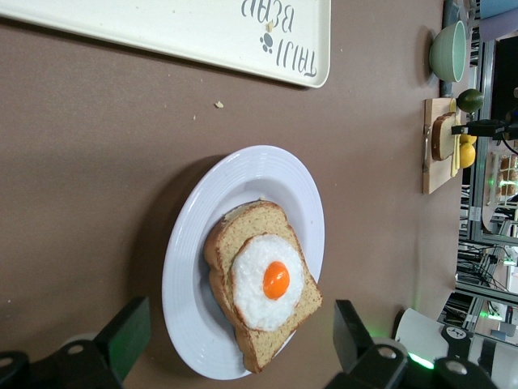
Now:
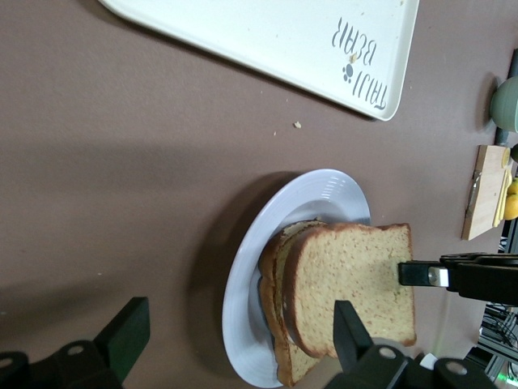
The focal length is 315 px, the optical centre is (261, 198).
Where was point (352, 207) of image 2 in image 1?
[295, 180]
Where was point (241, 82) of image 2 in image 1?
[141, 67]
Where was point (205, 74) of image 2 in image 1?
[94, 64]
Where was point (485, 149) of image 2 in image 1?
[430, 103]
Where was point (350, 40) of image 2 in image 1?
[263, 7]
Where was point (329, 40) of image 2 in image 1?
[237, 10]
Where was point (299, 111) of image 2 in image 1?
[219, 90]
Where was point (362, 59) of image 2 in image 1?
[280, 26]
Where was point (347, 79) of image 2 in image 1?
[267, 49]
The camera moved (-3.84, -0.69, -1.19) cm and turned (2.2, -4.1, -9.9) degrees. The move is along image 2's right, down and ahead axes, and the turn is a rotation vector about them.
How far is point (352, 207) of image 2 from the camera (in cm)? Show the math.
Match in image 1: (295, 180)
Lens distortion: small
Corrected for the turn = (295, 180) rotated by (-2.2, 4.1, 9.9) degrees = (319, 200)
Disparity in x = 319 - 352 = -33 px
Pixels from centre = 319 - 261 = 58 px
Depth = (focal length * move right - pixels from centre * move ahead) / disparity = (315 * (-3.84) - 58 * (-1.19)) / (-33) = (-1209.6 - (-69.02)) / (-33) = -1140.58 / (-33) = 34.6 cm
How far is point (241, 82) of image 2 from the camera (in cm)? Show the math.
Match in image 1: (141, 67)
Lens distortion: small
Corrected for the turn = (141, 67) rotated by (-2.2, 4.1, 9.9) degrees = (190, 68)
Disparity in x = 190 - 241 = -51 px
Pixels from centre = 190 - 261 = -71 px
Depth = (focal length * move right - pixels from centre * move ahead) / disparity = (315 * (-3.84) - (-71) * (-1.19)) / (-51) = (-1209.6 - 84.49) / (-51) = -1294.09 / (-51) = 25.4 cm
